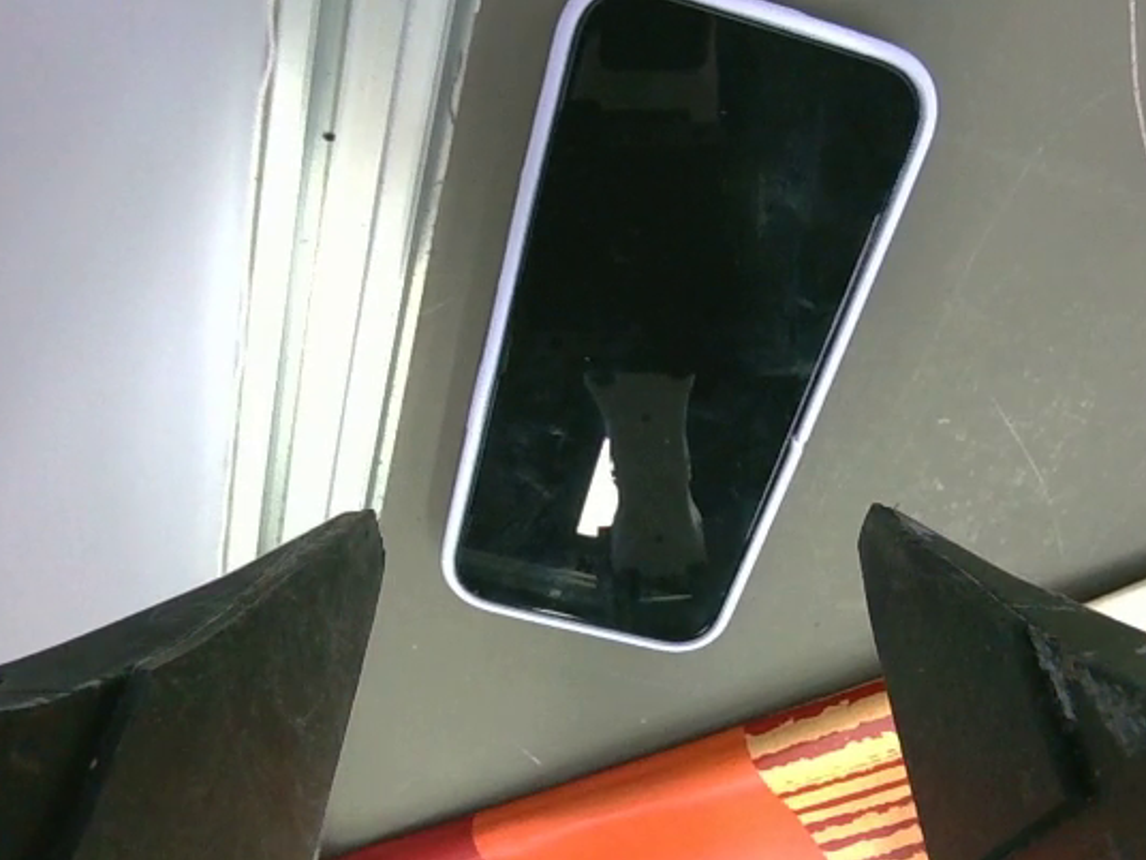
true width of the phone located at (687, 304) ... 0.074 m
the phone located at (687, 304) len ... 0.150 m
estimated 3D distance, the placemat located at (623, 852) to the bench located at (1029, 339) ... 0.191 m
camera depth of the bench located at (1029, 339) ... 0.188 m
